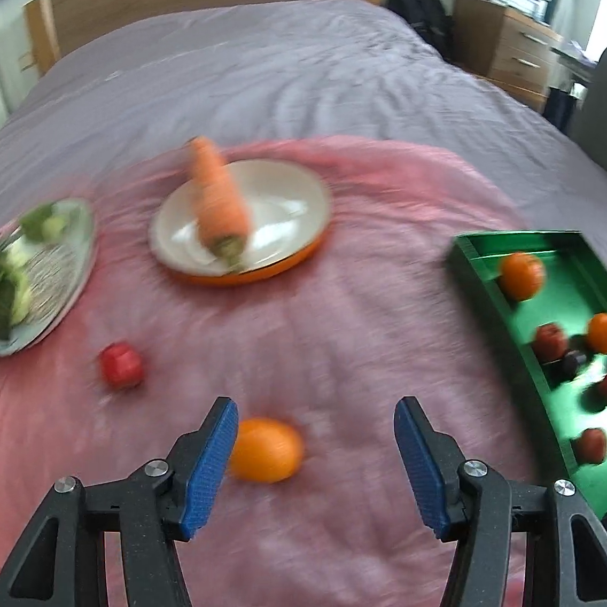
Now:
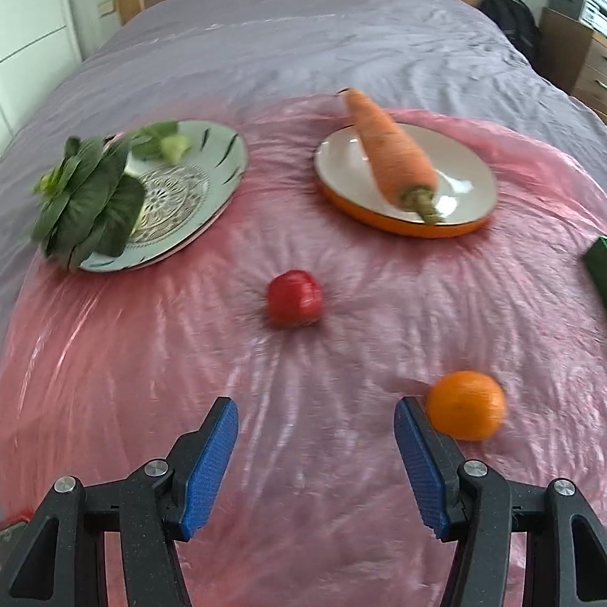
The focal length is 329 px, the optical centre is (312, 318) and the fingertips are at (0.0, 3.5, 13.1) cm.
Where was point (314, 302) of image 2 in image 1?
[133, 367]
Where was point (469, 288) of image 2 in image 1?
[275, 330]
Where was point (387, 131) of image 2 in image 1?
[206, 183]
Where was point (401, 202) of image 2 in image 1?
[214, 254]
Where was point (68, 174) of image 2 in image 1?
out of view
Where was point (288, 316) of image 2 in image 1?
[114, 382]
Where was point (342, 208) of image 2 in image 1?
[169, 270]
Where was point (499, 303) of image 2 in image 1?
[307, 341]
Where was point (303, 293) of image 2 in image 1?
[122, 361]
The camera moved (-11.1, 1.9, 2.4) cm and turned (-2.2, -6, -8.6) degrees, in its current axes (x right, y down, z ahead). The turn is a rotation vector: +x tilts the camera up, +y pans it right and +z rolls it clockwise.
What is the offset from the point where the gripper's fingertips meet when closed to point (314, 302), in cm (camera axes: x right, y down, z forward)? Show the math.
Same point in image 1: (133, 367)
Lens distortion: too large to triangulate
Estimated depth ≈ 19.1 cm
Right of the camera = (x - centre x) * depth / focal length = (314 - 312) * 19.1 / 329 = 0.1 cm
Down from the camera = (y - centre y) * depth / focal length = (302 - 318) * 19.1 / 329 = -0.9 cm
From the fingertips = (right, down, depth) - fingertips = (0.1, -0.9, 19.1) - (0.0, 3.5, 13.1) = (0.1, -4.4, 6.0) cm
Is that point where the fingertips would close? no
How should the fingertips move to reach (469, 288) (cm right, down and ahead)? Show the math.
Same point in image 1: (275, 330)
Lens distortion: too large to triangulate
Estimated depth ≈ 20.9 cm
Right of the camera ≈ 10.9 cm
Down from the camera ≈ -2.1 cm
From the fingertips = (right, down, depth) - fingertips = (10.9, -2.1, 20.9) - (0.0, 3.5, 13.1) = (10.9, -5.6, 7.8) cm
Is that point where the fingertips would close? no
